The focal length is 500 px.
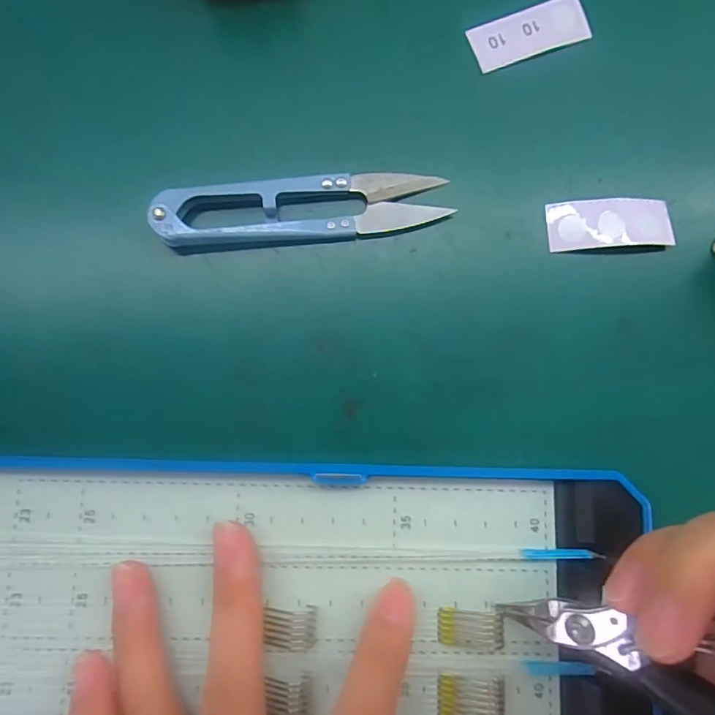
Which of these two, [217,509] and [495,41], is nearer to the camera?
[217,509]

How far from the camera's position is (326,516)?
165mm

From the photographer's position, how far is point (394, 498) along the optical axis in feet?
0.546

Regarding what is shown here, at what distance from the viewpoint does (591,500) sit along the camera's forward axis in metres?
0.165

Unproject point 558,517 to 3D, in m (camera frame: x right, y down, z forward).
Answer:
(0.067, 0.053, 0.167)

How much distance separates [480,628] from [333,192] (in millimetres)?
154

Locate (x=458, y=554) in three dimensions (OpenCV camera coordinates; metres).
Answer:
(0.033, 0.065, 0.165)

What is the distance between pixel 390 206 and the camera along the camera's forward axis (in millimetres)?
179

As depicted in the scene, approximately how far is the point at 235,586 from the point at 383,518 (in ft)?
0.164

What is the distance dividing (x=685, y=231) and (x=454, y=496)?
0.430ft

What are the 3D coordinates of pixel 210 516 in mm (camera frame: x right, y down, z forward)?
(-48, 52, 162)

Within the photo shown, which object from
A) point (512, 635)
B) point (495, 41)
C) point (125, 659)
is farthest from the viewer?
point (495, 41)

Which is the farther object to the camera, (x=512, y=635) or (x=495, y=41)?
(x=495, y=41)

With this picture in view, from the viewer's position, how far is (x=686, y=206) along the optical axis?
190 mm

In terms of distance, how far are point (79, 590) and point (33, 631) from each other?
1.7cm

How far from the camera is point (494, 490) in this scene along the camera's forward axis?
0.169m

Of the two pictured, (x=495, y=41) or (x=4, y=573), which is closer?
(x=4, y=573)

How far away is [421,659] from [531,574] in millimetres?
45

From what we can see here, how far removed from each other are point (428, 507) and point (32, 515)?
0.127 meters

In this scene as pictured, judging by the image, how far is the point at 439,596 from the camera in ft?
0.536

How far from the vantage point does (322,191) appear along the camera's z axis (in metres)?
0.177

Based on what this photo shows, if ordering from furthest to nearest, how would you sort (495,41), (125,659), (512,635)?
(495,41) > (512,635) > (125,659)

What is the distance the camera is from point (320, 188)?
0.177 m
